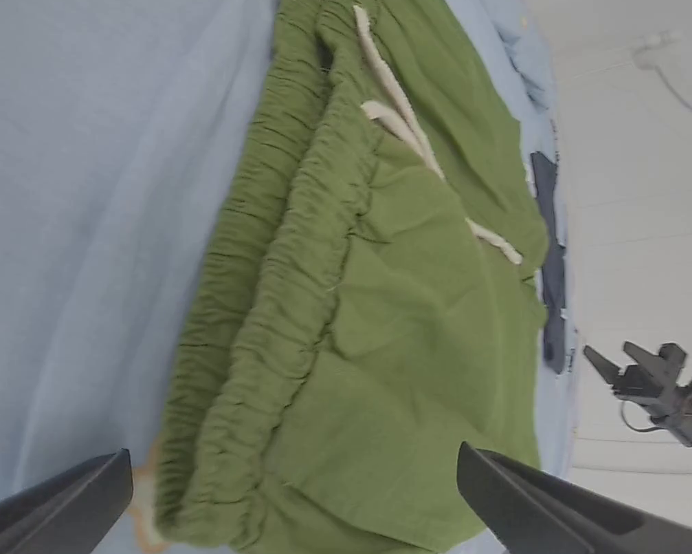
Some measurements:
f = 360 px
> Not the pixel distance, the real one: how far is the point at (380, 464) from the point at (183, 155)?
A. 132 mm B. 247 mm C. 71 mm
A
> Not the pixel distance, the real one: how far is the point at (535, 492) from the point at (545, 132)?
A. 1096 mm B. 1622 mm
A
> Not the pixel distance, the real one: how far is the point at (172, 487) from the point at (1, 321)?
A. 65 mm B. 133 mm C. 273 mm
A
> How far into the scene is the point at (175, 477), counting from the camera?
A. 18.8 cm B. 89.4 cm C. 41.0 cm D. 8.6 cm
D
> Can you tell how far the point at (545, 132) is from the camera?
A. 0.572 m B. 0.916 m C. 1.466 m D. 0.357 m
B
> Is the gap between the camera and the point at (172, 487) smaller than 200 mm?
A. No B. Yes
B
